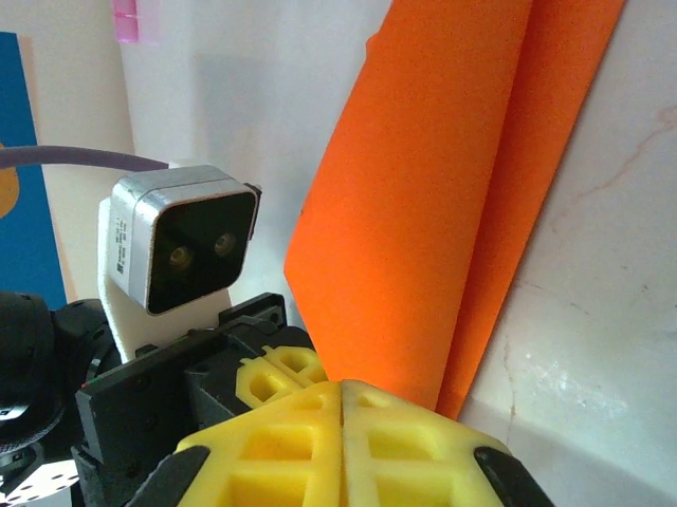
distance from camera to the spot at (310, 169) ... 7.1 inches
depth to the spot at (423, 187) ... 3.9 inches
true distance the spot at (585, 135) to the spot at (565, 181) ... 0.4 inches
distance from camera to the spot at (585, 135) ... 3.3 inches
measured distance the spot at (633, 167) to the spot at (526, 93) ... 1.1 inches
depth to the spot at (526, 93) ... 3.6 inches
